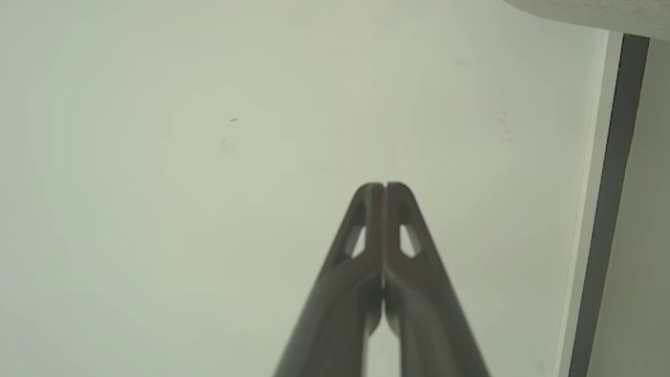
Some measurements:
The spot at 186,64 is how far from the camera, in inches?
25.2 in
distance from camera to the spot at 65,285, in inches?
31.2 in
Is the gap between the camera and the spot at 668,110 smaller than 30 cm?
No
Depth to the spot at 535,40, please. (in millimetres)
598 mm
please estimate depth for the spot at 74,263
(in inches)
30.5 in
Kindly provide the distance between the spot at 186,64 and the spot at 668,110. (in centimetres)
66.2 cm
